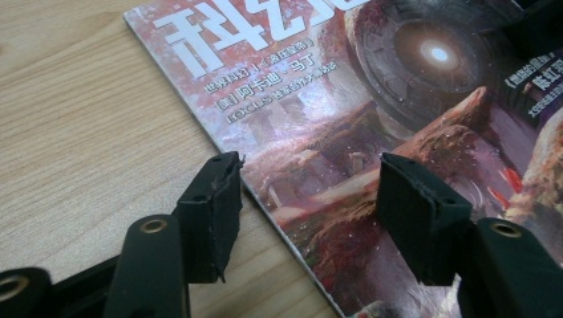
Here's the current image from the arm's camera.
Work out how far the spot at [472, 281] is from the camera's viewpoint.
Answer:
6 cm
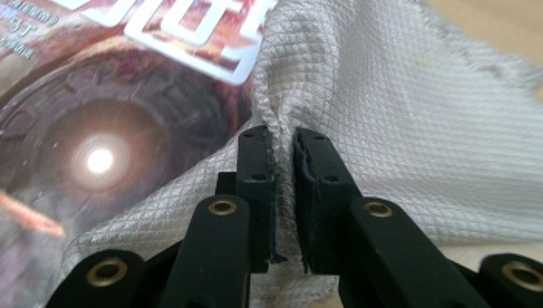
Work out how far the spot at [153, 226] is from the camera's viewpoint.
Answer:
9 cm
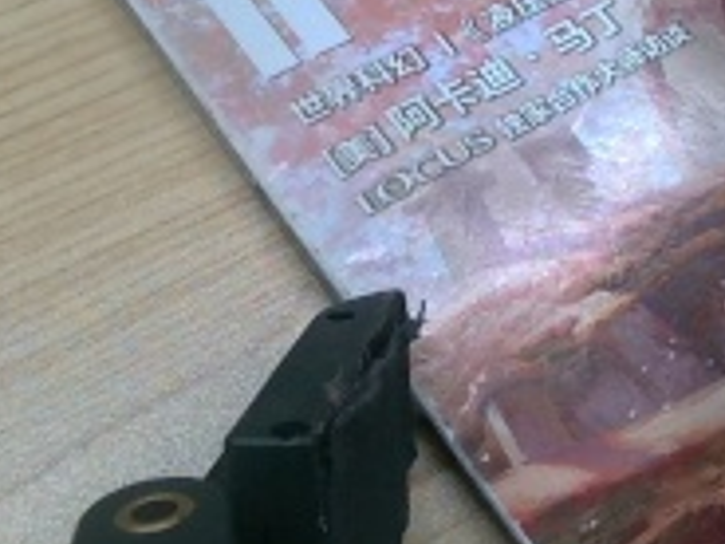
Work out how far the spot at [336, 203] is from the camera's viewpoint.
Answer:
12 cm
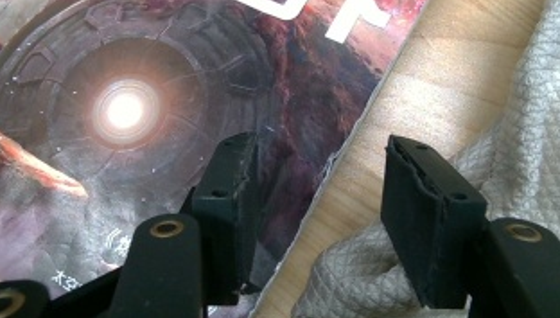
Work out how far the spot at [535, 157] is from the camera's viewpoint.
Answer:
11 cm
